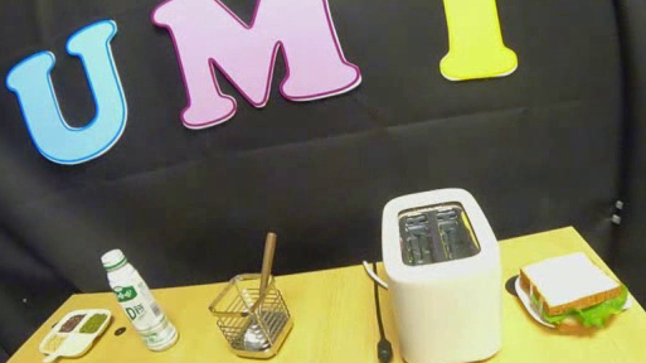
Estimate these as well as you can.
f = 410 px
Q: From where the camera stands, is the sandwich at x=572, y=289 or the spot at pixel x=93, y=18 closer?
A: sandwich at x=572, y=289
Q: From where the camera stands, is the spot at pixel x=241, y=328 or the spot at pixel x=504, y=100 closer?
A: spot at pixel x=241, y=328
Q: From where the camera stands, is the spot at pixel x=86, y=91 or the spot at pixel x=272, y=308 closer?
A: spot at pixel x=272, y=308
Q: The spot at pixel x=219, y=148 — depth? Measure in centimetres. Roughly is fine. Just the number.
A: 79
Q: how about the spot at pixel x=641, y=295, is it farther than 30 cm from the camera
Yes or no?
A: yes
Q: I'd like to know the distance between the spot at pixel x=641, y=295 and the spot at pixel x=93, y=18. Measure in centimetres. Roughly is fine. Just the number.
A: 143
